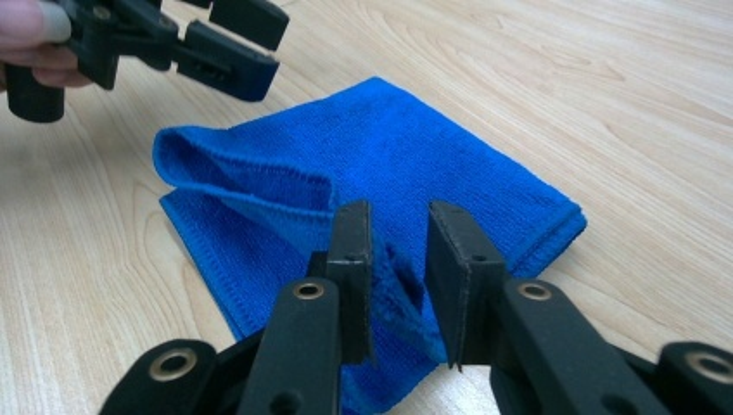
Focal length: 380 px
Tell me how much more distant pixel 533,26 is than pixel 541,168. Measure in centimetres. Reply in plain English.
Close to 9.2 cm.
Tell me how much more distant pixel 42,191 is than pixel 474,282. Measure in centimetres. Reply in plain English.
Close to 14.8 cm.
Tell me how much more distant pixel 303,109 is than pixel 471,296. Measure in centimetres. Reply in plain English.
Close to 13.7 cm.
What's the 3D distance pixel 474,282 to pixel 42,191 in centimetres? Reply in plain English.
About 26.0 cm apart.
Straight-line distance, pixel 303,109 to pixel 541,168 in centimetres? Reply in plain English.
I get 13.5 cm.
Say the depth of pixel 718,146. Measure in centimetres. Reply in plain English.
Maybe 20.6 cm.
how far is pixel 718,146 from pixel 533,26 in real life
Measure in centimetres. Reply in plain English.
The distance is about 15.5 cm.
